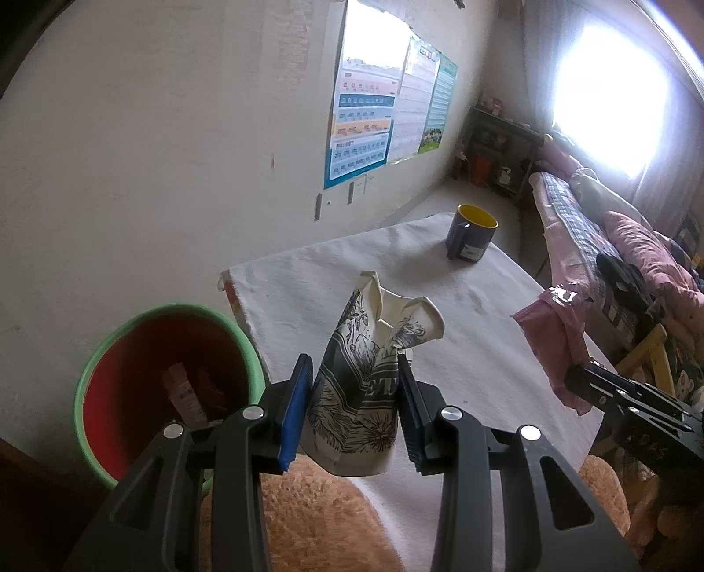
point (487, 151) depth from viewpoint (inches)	79.4
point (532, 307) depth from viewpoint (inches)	6.0
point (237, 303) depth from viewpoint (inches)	13.3
